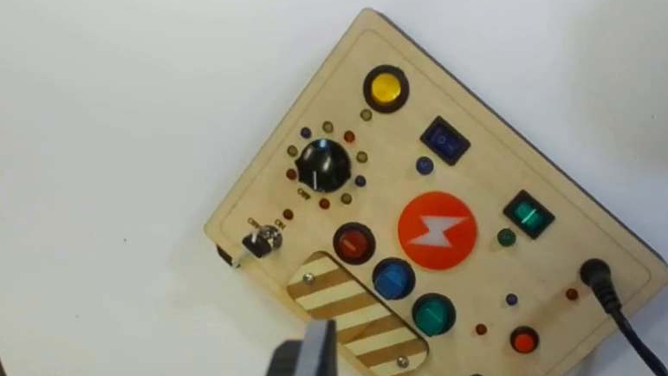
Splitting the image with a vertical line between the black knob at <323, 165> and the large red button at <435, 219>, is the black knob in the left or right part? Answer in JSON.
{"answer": "left"}
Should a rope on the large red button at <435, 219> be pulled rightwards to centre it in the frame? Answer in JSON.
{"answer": "no"}
